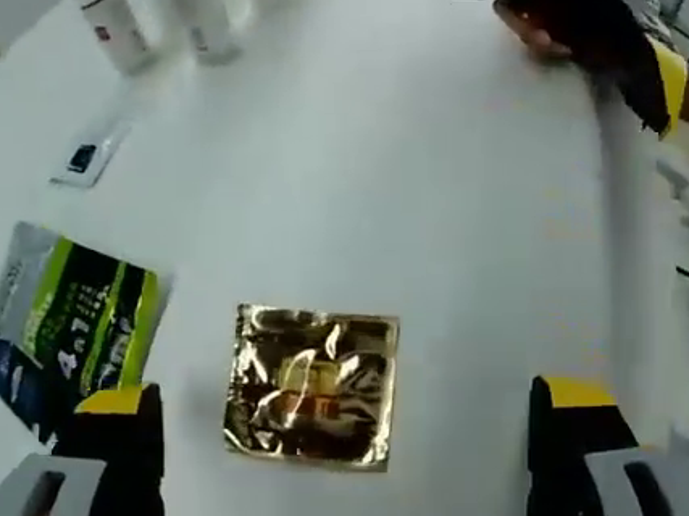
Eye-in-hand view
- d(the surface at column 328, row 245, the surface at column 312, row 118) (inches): 3.2
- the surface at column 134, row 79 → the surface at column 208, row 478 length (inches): 11.4
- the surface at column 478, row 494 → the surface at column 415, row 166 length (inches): 6.1
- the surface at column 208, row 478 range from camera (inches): 4.5
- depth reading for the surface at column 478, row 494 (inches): 4.2
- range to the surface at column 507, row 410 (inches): 4.7
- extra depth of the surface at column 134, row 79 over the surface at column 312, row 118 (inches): 1.5
